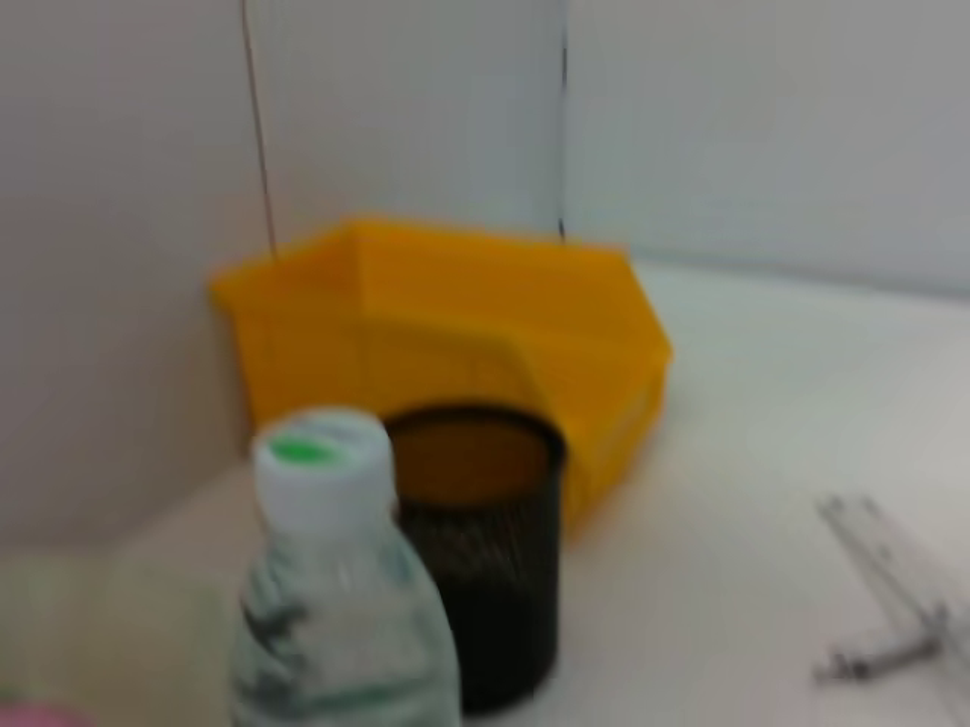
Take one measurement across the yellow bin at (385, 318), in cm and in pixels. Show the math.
Real span ~ 24.8 cm
Edges: (232, 271), (658, 412)
Apparent span = sqrt((658 - 232)**2 + (412 - 271)**2) = 449 px
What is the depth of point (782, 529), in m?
0.472
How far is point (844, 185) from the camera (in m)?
0.762
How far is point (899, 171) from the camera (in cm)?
74.0
